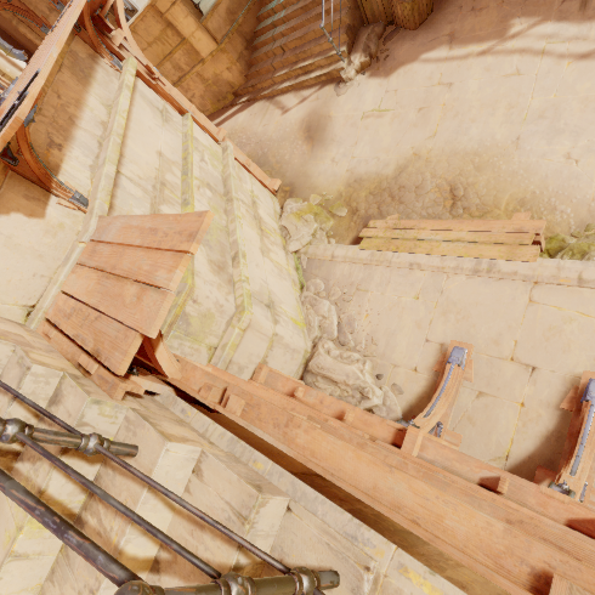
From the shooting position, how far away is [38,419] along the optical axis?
2298 millimetres

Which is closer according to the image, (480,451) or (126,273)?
(126,273)

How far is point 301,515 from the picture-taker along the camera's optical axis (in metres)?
1.82

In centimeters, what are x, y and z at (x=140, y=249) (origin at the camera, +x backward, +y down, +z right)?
(-284, -36, -119)

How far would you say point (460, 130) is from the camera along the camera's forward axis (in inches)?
283

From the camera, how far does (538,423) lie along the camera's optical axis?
452 centimetres

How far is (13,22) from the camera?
34.0ft

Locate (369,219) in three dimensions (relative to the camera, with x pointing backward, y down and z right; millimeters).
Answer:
(-7426, -1498, 1342)

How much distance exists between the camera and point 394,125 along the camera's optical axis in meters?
8.02

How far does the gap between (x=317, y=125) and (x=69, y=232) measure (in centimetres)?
690

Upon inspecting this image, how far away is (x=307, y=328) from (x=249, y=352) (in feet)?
4.94

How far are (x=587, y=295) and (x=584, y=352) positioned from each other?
2.26 ft

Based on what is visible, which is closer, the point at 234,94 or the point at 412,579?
the point at 412,579

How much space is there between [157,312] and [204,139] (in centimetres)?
578

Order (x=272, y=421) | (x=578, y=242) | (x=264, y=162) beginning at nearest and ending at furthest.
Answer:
(x=272, y=421)
(x=578, y=242)
(x=264, y=162)

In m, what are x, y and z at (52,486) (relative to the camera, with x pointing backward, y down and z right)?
(-1.98, 0.99, -1.29)

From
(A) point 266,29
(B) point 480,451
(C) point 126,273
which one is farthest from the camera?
(A) point 266,29

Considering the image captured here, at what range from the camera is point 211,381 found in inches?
110

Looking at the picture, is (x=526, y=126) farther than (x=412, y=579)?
Yes

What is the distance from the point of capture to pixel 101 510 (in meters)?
1.98

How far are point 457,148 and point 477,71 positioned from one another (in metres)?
1.64

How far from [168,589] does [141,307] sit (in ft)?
5.68

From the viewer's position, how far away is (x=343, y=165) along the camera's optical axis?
8.37 meters
